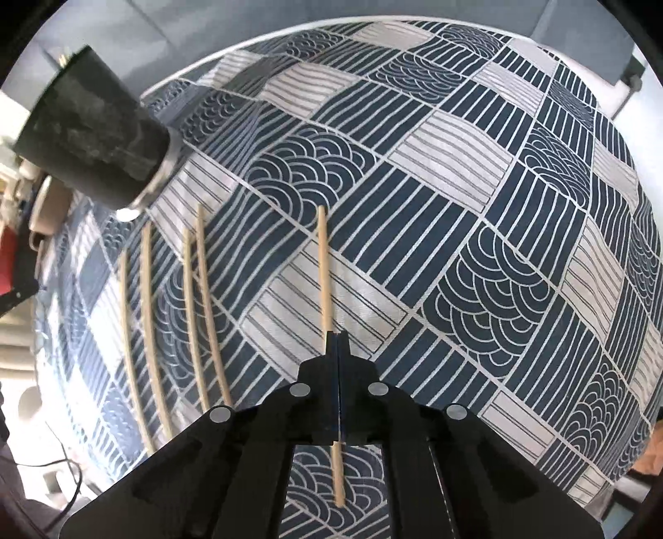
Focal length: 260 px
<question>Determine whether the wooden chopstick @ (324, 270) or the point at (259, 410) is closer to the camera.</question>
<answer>point at (259, 410)</answer>
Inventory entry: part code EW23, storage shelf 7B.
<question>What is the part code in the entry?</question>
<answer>The part code is EW23.</answer>
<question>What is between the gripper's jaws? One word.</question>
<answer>Stick</answer>
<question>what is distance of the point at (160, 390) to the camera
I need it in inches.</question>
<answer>6.1</answer>
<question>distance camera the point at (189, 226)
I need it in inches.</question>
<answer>7.1</answer>
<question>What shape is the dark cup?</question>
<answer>Cylindrical</answer>
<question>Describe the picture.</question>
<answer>A dark gripper holds a thin wooden stick over a table with a blue and white patterned cloth, where four more sticks lie near a dark cup.</answer>
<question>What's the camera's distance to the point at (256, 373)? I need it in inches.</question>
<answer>5.8</answer>
